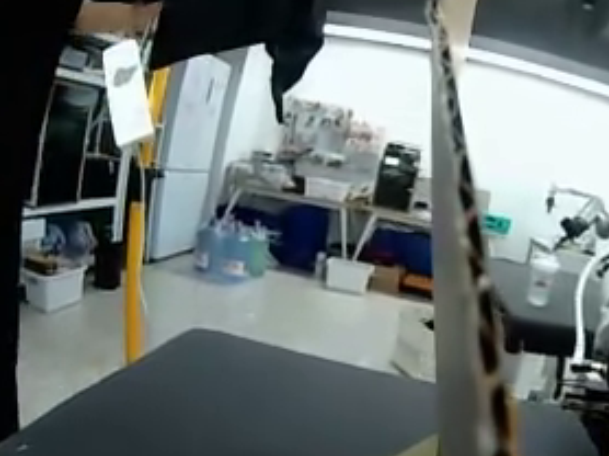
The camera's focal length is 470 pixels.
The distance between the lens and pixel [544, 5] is 389.7 centimetres.
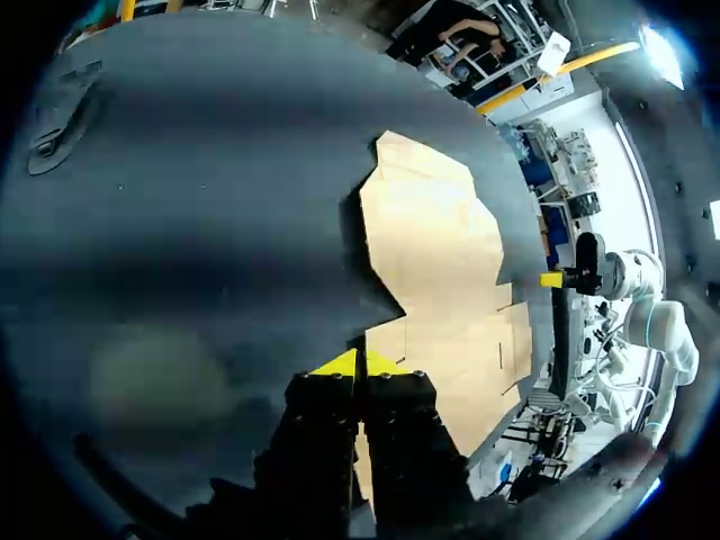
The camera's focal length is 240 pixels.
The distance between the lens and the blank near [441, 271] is 22.6 centimetres.
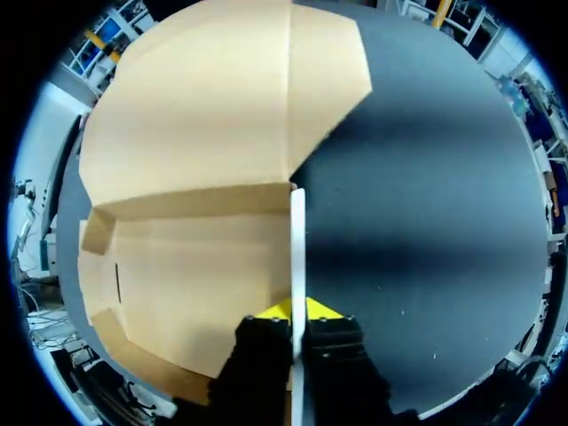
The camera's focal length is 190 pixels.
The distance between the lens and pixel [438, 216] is 10.9 centimetres.
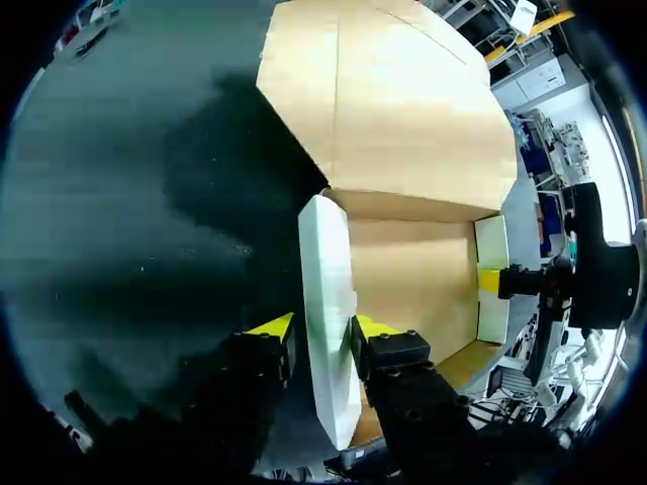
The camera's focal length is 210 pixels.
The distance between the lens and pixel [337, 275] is 10.4 centimetres.
